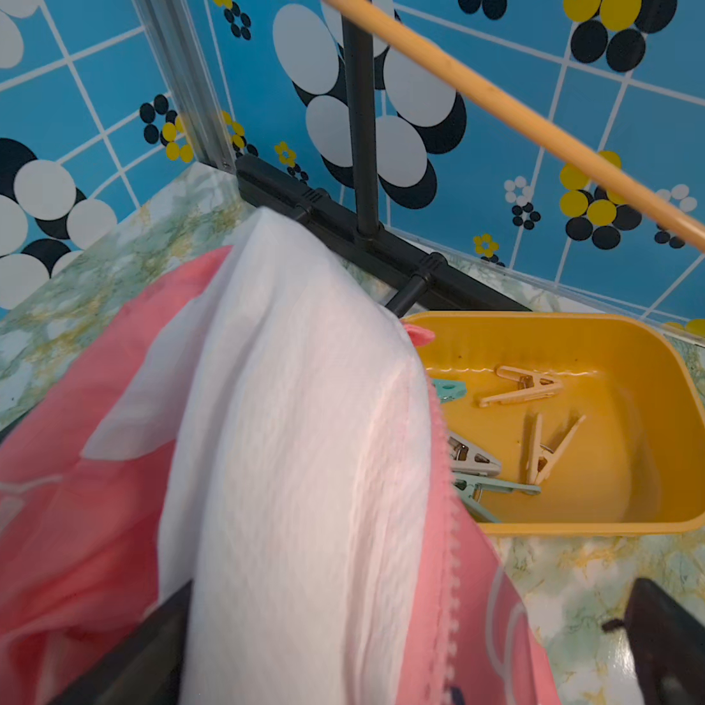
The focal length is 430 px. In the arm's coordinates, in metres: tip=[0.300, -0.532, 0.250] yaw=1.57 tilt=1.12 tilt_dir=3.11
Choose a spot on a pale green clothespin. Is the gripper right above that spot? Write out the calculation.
Pale green clothespin: at (472, 485)
Where the gripper would land: (394, 670)
Offset right in the picture ≈ 0.059 m
Offset up in the picture ≈ 0.110 m
Picture right, in the arm's axes = (cos(yaw), sin(yaw)) = (cos(1.57), sin(1.57)) = (0.001, 1.000)
Picture up, in the arm's axes = (-sin(yaw), cos(yaw)) = (-1.000, 0.001)
Move = offset right · picture right + offset up · picture up = 0.059 · (0.001, 1.000) + 0.110 · (-1.000, 0.001) = (-0.110, 0.059) m
Goal = tip + move = (0.300, -0.532) + (-0.110, 0.059) = (0.190, -0.473) m
Distance to move = √((-0.110)² + 0.059²) = 0.125 m
Lined up (within 0.02 m)? 0.125 ≥ 0.02, so no
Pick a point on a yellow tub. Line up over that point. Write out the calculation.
Yellow tub: at (638, 480)
Where the gripper would land: (394, 670)
Offset right in the picture ≈ 0.197 m
Offset up in the picture ≈ 0.119 m
Picture right, in the arm's axes = (cos(yaw), sin(yaw)) = (cos(1.57), sin(1.57)) = (0.001, 1.000)
Picture up, in the arm's axes = (-sin(yaw), cos(yaw)) = (-1.000, 0.001)
Move = offset right · picture right + offset up · picture up = 0.197 · (0.001, 1.000) + 0.119 · (-1.000, 0.001) = (-0.119, 0.197) m
Goal = tip + move = (0.300, -0.532) + (-0.119, 0.197) = (0.181, -0.335) m
Distance to move = √((-0.119)² + 0.197²) = 0.230 m
Lined up already (within 0.02 m)? 0.230 ≥ 0.02, so no
